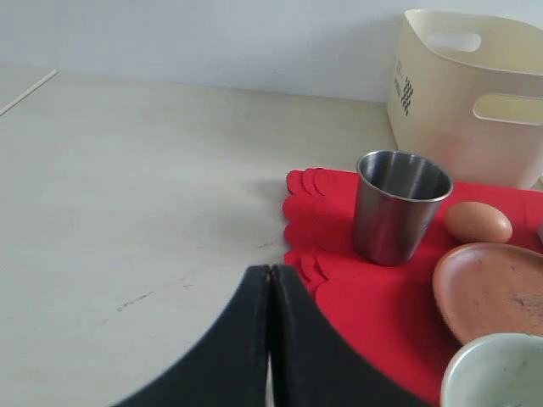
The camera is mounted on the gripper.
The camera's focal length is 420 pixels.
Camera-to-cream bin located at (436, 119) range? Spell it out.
four hundred fifty-three millimetres
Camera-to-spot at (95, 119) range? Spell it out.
five hundred fifty-nine millimetres
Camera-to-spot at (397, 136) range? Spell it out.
five hundred forty-eight millimetres
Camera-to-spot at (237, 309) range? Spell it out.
ninety millimetres
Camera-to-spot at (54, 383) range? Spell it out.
two hundred sixty-seven millimetres
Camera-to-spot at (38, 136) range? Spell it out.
five hundred twelve millimetres
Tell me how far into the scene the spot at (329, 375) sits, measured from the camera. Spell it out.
sixty-seven millimetres
